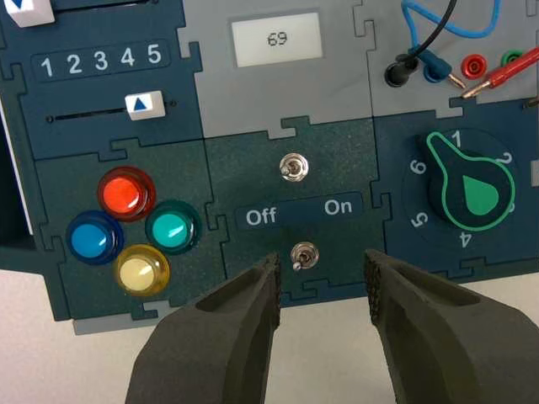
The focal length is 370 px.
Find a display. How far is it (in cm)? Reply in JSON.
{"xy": [278, 39], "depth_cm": 20.6}
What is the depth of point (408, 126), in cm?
21.7
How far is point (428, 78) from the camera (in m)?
0.212
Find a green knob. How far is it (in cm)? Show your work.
Location: (468, 189)
Edges: (431, 171), (510, 209)
Size in the image = √((510 − 431)² + (209 − 171)²) = 88 px
Real size ≈ 4.9 cm
Depth = focal length × real size ÷ size in the image = 370 × 4.9 ÷ 88 = 20.6 cm
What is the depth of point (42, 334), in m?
0.314
